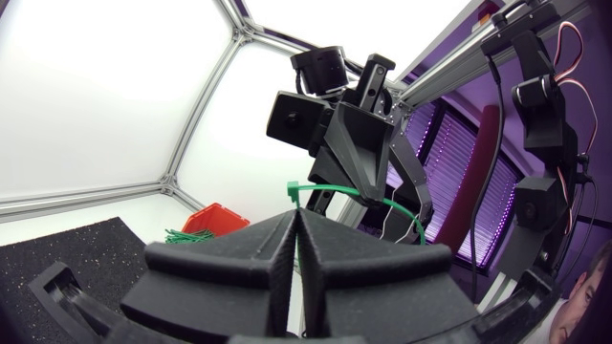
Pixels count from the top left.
I'd like to know how much farther pixel (x=317, y=25) is than pixel (x=427, y=20) from where the camera is. 0.240 m
For this image, determine the depth of pixel (x=462, y=173). 2.364 m
Would you say pixel (x=177, y=210) sits under 0.4 m away from the camera? no
Estimate how far pixel (x=427, y=20) lies from pixel (x=375, y=139) in the physical scene. 0.414 m
